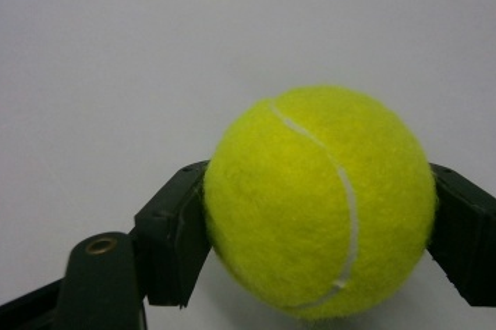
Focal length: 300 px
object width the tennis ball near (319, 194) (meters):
0.058
